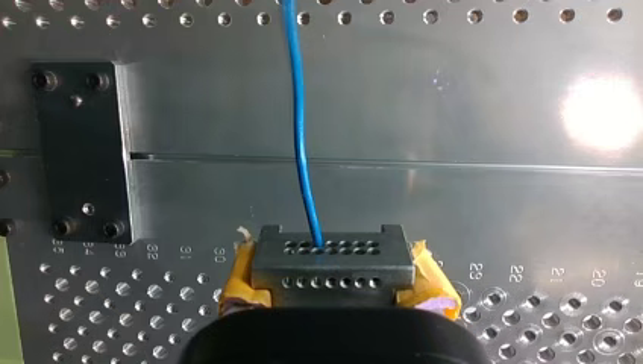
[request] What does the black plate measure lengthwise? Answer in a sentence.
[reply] From one end to the other, the black plate is roughly 9.8 cm.
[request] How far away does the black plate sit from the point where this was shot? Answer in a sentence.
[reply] In camera coordinates, the black plate has a depth of 25.1 cm.
